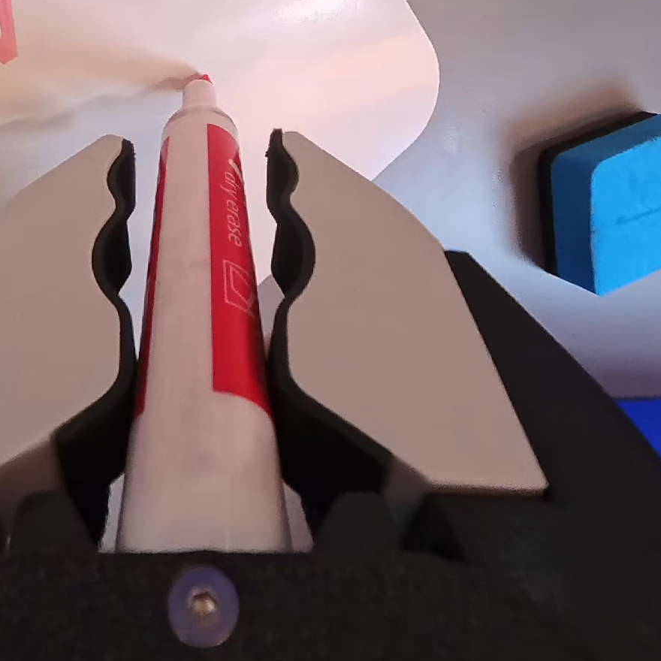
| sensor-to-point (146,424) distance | 7.2 centimetres |
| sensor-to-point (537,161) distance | 21.3 centimetres |
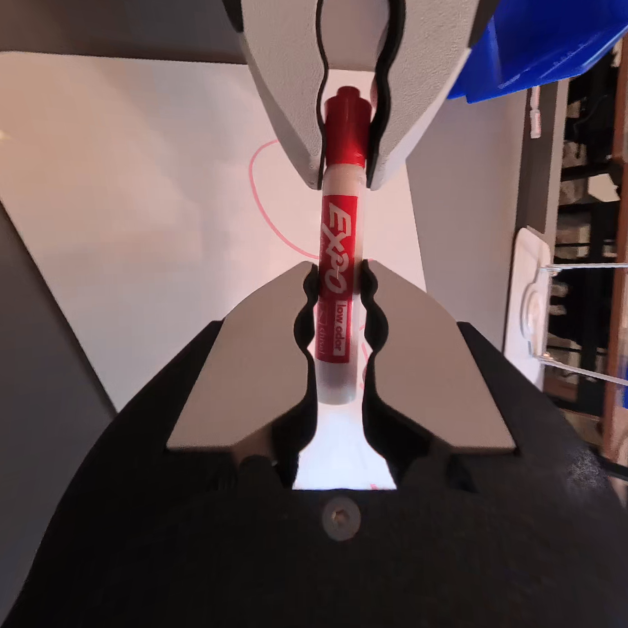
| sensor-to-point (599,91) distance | 127.6 centimetres |
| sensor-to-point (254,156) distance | 16.7 centimetres |
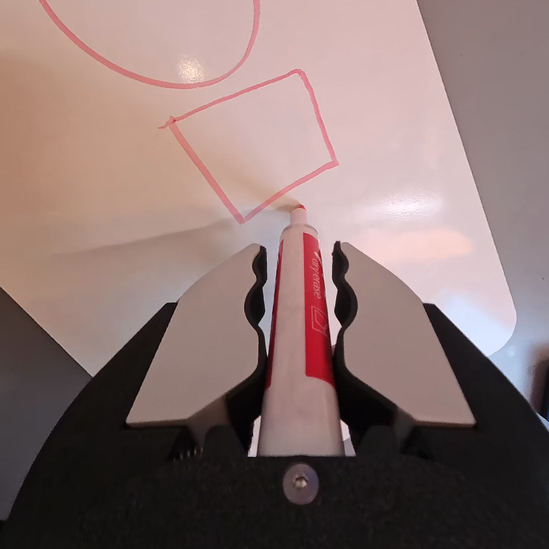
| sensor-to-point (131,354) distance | 8.1 centimetres |
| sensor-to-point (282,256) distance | 11.2 centimetres |
